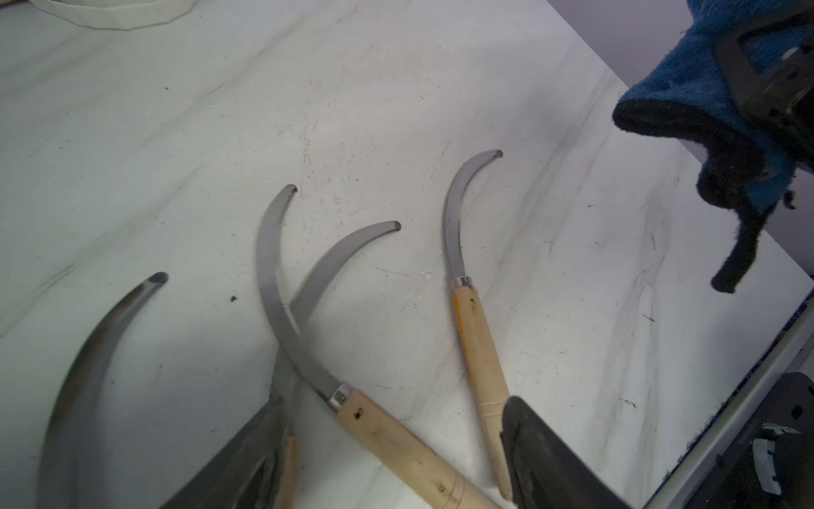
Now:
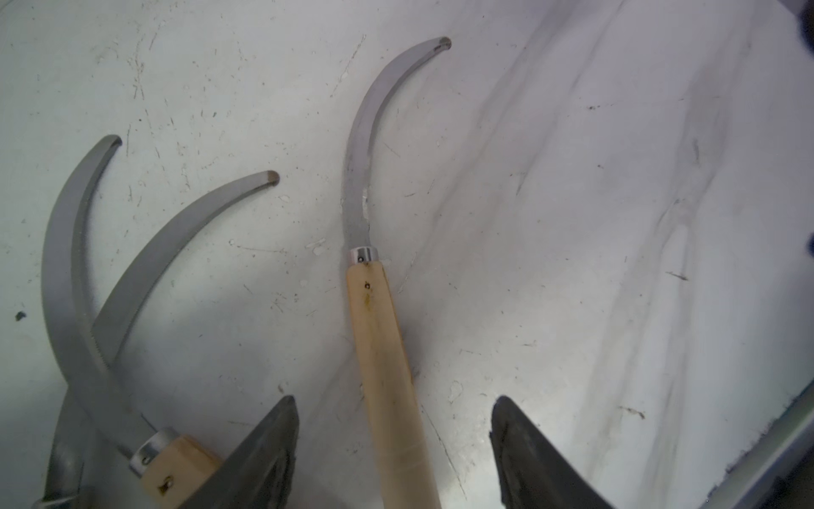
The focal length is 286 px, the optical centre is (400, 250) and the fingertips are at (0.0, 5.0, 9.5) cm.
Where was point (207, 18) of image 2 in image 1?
[349, 116]
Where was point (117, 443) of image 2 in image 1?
[315, 387]
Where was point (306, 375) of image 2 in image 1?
[424, 358]
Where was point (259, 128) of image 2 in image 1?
[386, 192]
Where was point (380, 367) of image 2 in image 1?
[484, 351]
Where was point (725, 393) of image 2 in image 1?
[682, 396]
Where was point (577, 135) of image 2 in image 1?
[582, 221]
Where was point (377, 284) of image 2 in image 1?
[477, 300]
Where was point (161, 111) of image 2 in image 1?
[322, 173]
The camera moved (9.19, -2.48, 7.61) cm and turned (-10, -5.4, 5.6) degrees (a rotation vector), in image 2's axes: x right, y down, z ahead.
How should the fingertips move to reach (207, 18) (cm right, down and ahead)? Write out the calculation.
Match in image 1: (349, 116)
Lens distortion: small
With the camera's turn undone = (349, 116) rotated by (10, 5.4, -5.6) degrees = (356, 57)
Shift in x = 356 - 207 = 149 px
Pixels from centre = 356 - 400 = -44 px
Depth = (focal length · move right - pixels from centre · move ahead) / shift = (286 · 9.19 - (-44) · 7.61) / 149 = (2628.34 - (-334.84)) / 149 = 2963.18 / 149 = 19.9 cm
Right of the camera ≈ -13.4 cm
Down from the camera ≈ -15.2 cm
From the fingertips = (right, down, depth) - fingertips = (-13.4, -15.2, 19.9) - (0.0, 5.0, 9.5) = (-13.4, -20.2, 10.4) cm
Between the fingers? no
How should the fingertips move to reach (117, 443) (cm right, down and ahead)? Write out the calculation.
Match in image 1: (315, 387)
Lens distortion: small
With the camera's turn undone = (315, 387) rotated by (10, 5.4, -5.6) degrees = (358, 333)
Shift in x = 358 - 117 = 241 px
Pixels from centre = 358 - 400 = -42 px
Depth = (focal length · move right - pixels from centre · move ahead) / shift = (286 · 9.19 - (-42) · 7.61) / 241 = (2628.34 - (-319.62)) / 241 = 2947.96 / 241 = 12.2 cm
Right of the camera ≈ -12.1 cm
Down from the camera ≈ 7.7 cm
From the fingertips = (right, down, depth) - fingertips = (-12.1, 7.7, 12.2) - (0.0, 5.0, 9.5) = (-12.1, 2.7, 2.7) cm
Between the fingers? no
